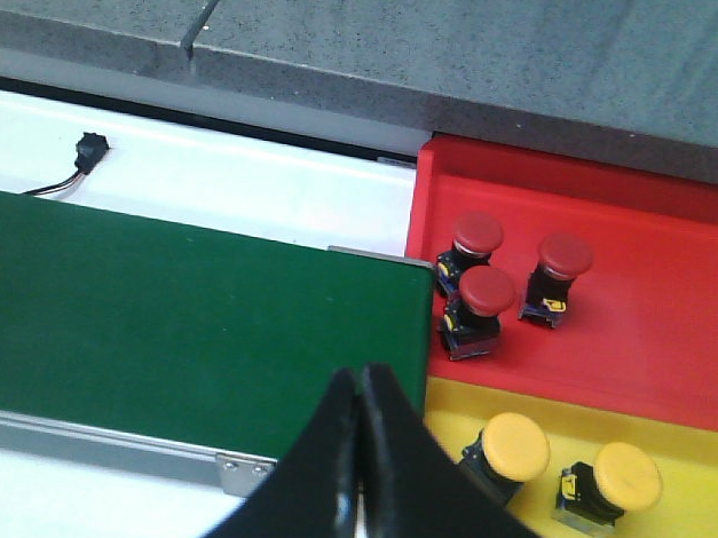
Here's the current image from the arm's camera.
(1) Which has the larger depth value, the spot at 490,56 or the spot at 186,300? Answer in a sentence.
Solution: The spot at 490,56 lies farther out.
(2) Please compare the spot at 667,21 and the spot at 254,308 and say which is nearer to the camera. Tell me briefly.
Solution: Closer: the spot at 254,308
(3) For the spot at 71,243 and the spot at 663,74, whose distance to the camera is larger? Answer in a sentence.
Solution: The spot at 663,74 is more distant.
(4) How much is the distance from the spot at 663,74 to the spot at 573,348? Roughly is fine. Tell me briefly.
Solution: 283 millimetres
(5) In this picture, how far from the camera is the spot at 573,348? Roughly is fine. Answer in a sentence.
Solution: Its depth is about 444 millimetres.
